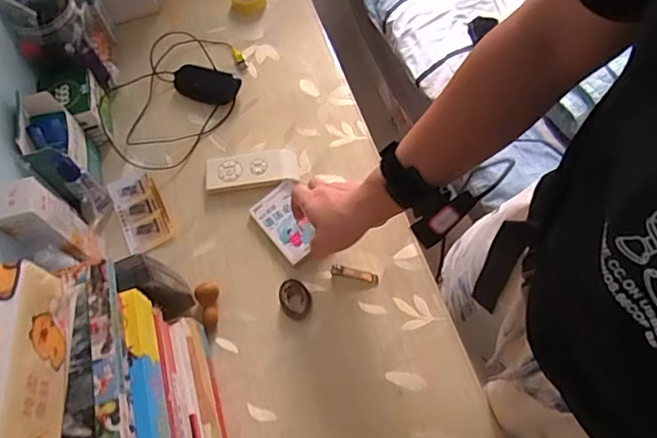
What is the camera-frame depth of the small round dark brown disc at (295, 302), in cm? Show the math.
Opposite edges: (295, 278), (295, 320)
Physical size across the line of sight ≈ 5.1 cm
Size in the image = 320 - 278 = 42 px
Focal length ≈ 520 px
Distance from the camera = focal length × physical size / size in the image = 520 × 5.1 / 42 = 63.1 cm
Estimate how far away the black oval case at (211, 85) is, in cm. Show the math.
Opposite edges: (173, 73), (238, 91)
Physical size across the line of sight ≈ 10.6 cm
Size in the image = √((238 - 173)² + (91 - 73)²) = 67 px
Distance from the camera = focal length × physical size / size in the image = 520 × 10.6 / 67 = 82.3 cm
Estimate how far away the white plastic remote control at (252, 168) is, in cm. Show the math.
Opposite edges: (204, 176), (299, 165)
Physical size across the line of sight ≈ 13.4 cm
Size in the image = √((299 - 204)² + (176 - 165)²) = 96 px
Distance from the camera = focal length × physical size / size in the image = 520 × 13.4 / 96 = 72.6 cm
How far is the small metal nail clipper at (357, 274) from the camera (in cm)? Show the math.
Opposite edges: (330, 269), (378, 280)
Physical size across the line of sight ≈ 6.2 cm
Size in the image = √((378 - 330)² + (280 - 269)²) = 49 px
Distance from the camera = focal length × physical size / size in the image = 520 × 6.2 / 49 = 65.8 cm
